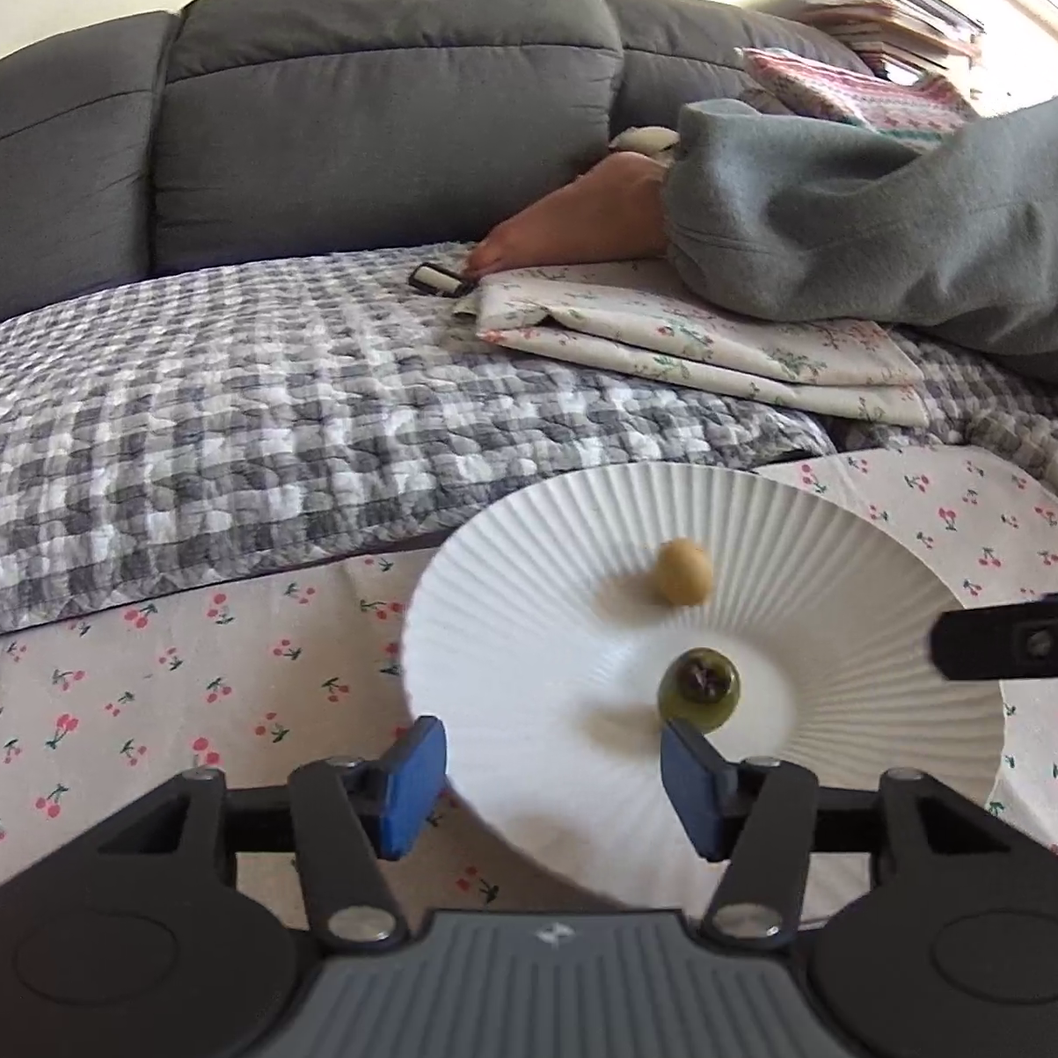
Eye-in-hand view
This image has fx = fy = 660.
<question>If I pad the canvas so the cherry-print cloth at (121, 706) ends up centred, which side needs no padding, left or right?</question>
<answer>Right</answer>
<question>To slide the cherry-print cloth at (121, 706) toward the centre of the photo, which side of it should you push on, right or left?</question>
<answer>Left</answer>
